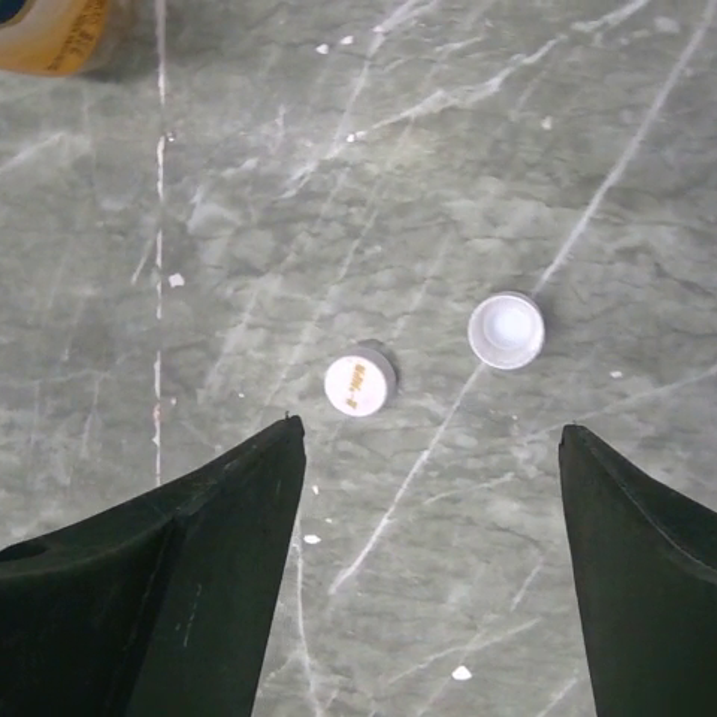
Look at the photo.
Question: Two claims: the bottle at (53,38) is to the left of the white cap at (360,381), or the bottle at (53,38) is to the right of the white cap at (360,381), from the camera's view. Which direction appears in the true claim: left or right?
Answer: left

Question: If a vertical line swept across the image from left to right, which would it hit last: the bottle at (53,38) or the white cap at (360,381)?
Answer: the white cap

